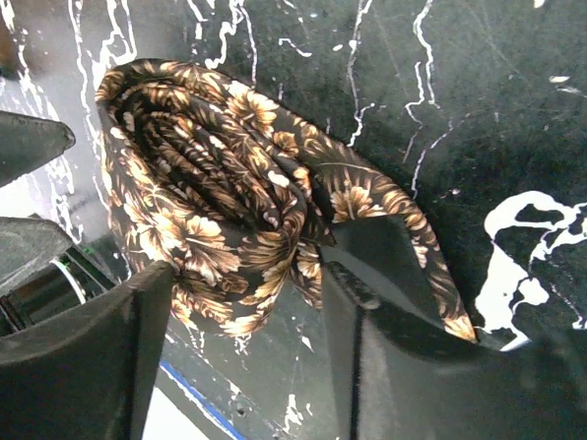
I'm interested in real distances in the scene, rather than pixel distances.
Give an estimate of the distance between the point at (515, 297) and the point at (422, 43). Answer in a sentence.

The estimated distance from the point at (422, 43) to the point at (515, 297) is 3 inches.

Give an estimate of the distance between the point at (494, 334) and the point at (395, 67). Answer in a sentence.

The estimated distance from the point at (395, 67) to the point at (494, 334) is 4 inches.

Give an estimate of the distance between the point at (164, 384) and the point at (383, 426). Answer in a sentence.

The estimated distance from the point at (383, 426) to the point at (164, 384) is 14 inches.

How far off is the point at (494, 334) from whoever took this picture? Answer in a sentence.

The camera sees the point at (494, 334) at a depth of 6 inches.

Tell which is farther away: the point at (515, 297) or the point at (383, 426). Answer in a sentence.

Of the point at (515, 297) and the point at (383, 426), the one sitting further away is the point at (515, 297).

